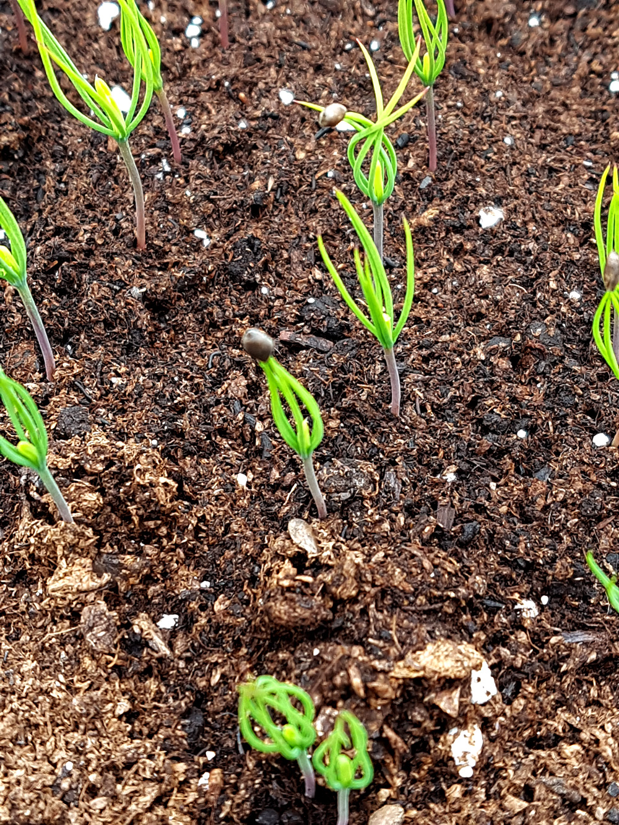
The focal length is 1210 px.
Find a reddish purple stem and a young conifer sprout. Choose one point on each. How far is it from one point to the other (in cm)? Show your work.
Reddish purple stem: pixel (432, 129), depth ≈ 33.8 cm
Young conifer sprout: pixel (376, 292), depth ≈ 27.0 cm
Gap across the image ≈ 5.6 cm
Depth gap = 33.8 - 27.0 = 6.8 cm
Distance = √(gap across the image² + depth gap²) = √(5.6² + 6.8²) = 8.8 cm
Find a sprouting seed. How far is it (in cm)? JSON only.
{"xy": [290, 395], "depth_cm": 25.0}
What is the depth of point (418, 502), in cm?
29.1
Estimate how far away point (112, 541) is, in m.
0.29
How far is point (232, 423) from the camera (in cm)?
30.3
